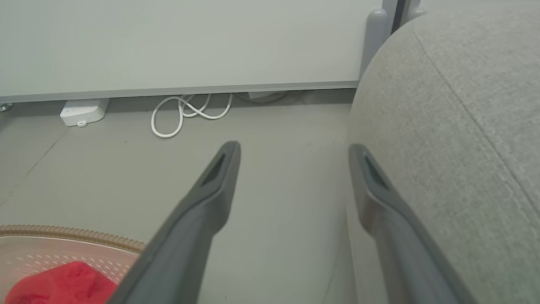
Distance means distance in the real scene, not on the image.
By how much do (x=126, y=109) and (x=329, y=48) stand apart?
564 mm

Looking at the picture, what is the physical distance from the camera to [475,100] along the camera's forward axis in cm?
14.6

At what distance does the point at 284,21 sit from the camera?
543 mm

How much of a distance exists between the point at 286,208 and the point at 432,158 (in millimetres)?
379

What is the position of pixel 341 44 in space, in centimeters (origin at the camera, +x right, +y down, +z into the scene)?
(15.4, -23.4, 57.2)

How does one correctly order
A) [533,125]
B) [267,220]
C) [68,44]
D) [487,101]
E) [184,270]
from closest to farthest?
[184,270] → [533,125] → [487,101] → [267,220] → [68,44]

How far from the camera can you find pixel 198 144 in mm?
653

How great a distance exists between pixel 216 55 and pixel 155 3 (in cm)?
14.9

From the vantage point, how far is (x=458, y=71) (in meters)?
0.17

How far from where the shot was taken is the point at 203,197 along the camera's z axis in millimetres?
81

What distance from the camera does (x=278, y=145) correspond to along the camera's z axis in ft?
2.06

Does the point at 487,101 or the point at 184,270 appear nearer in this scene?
the point at 184,270

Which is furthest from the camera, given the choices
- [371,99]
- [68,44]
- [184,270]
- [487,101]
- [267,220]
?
[68,44]

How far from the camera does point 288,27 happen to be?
553 millimetres

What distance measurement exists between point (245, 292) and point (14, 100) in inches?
30.47

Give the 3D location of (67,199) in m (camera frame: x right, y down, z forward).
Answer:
(-0.402, 0.094, 0.578)

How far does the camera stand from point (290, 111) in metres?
0.71

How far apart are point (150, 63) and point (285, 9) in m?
0.33

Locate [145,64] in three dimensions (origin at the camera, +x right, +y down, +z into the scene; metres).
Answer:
(-0.281, -0.199, 0.636)

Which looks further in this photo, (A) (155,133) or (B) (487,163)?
(A) (155,133)

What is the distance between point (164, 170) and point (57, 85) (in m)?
0.37

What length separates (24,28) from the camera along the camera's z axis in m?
0.59
